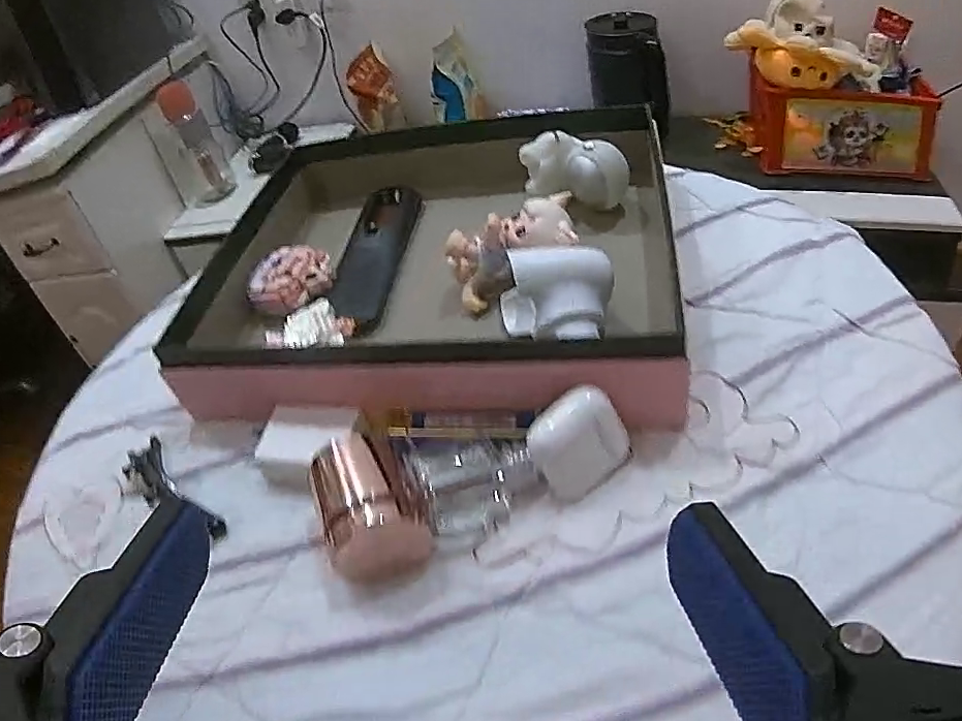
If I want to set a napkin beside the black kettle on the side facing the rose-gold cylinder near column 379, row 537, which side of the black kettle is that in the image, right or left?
Left.
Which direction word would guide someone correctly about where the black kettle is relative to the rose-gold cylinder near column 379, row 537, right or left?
Right.
